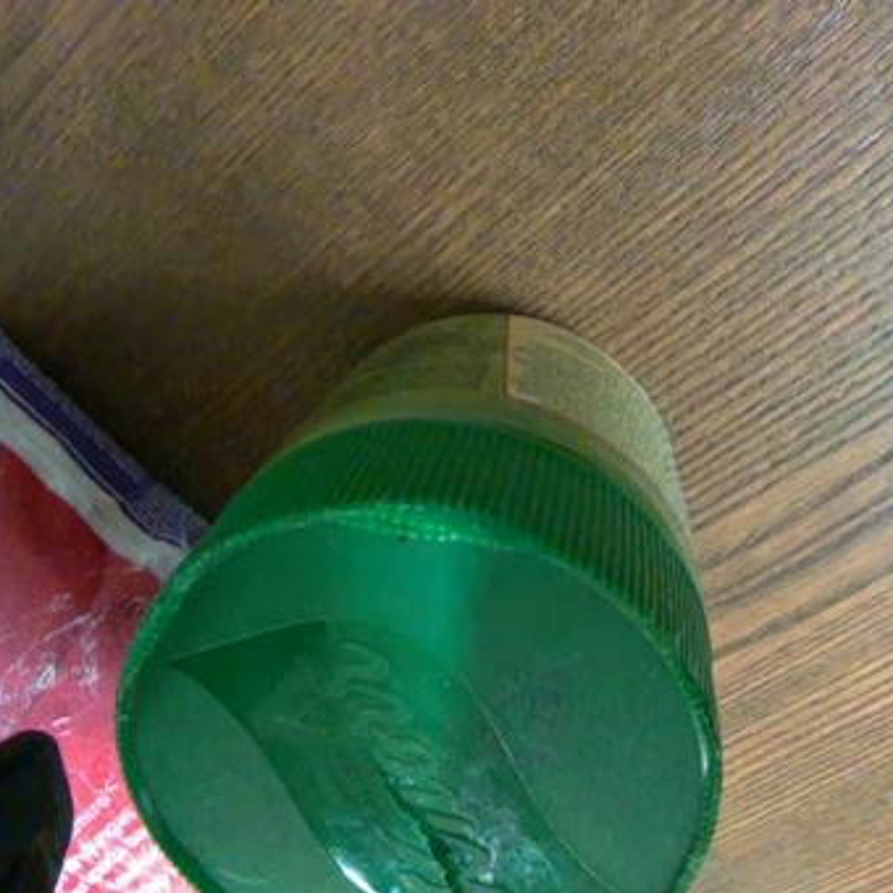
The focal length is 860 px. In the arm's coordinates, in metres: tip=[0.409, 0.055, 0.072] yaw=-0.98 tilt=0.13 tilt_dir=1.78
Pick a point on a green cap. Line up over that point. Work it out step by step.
Green cap: pixel (384, 618)
Where the gripper would land: (484, 782)
Offset right in the image ~ -0.010 m
Offset up in the image ~ 0.023 m
Image right, in the arm's axes = (cos(yaw), sin(yaw)) = (cos(-0.98), sin(-0.98)) = (0.557, -0.830)
Image up, in the arm's axes = (-sin(yaw), cos(yaw)) = (0.830, 0.557)
Move = offset right * image right + offset up * image up = -0.010 * (0.557, -0.830) + 0.023 * (0.830, 0.557) = (0.014, 0.021) m
New position = tip + move = (0.409, 0.055) + (0.014, 0.021) = (0.423, 0.076) m
Length of the move = sqrt(0.014**2 + 0.021**2) = 0.025 m
Lined up to begin with (within 0.02 m)? 0.025 >= 0.02, so no
